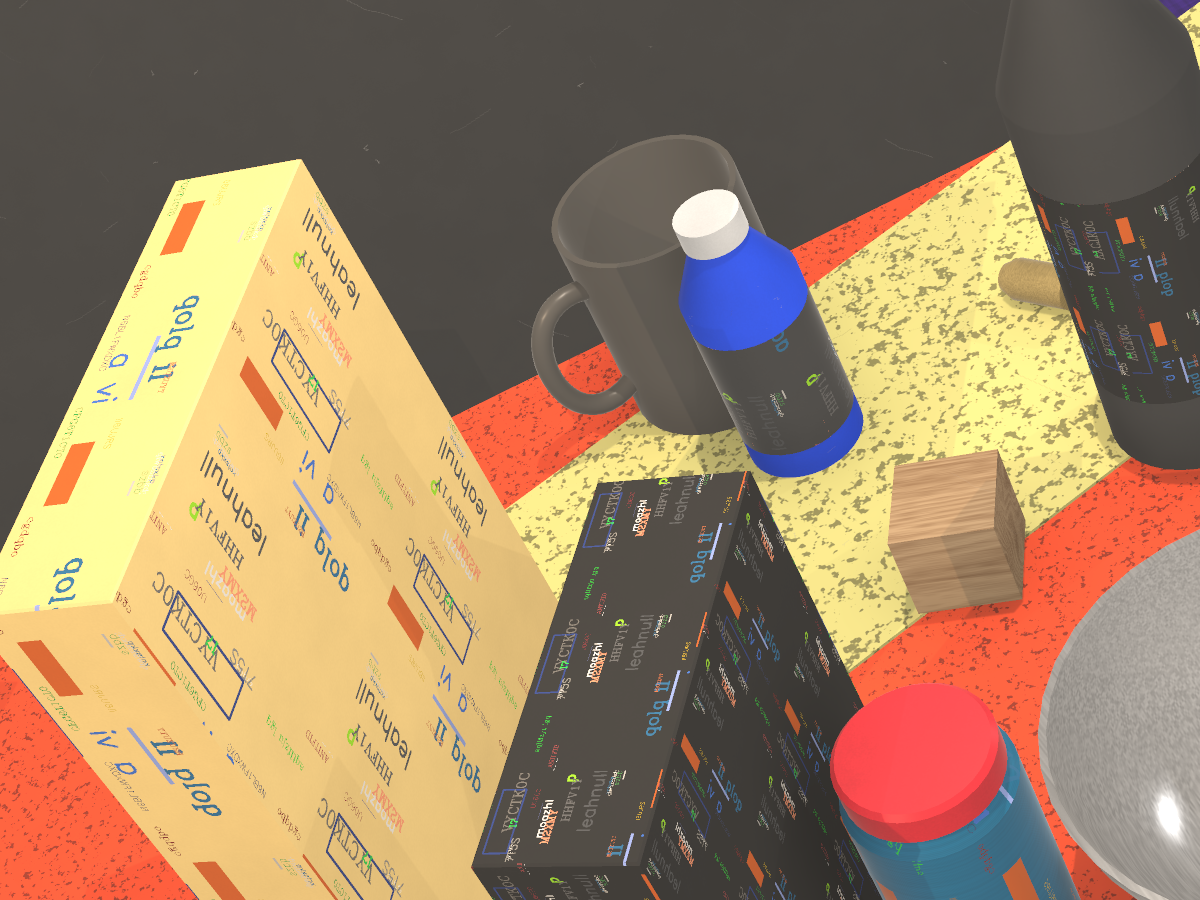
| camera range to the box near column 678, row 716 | 808 mm |
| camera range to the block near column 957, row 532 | 1050 mm |
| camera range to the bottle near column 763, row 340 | 1117 mm |
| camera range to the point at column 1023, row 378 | 1163 mm |
